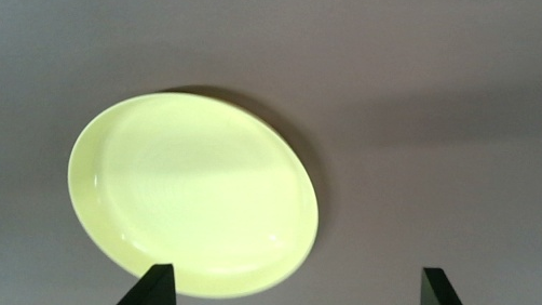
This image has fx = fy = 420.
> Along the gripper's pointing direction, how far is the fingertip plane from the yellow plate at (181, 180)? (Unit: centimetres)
15.2 centimetres.
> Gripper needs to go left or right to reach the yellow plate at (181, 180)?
Left.
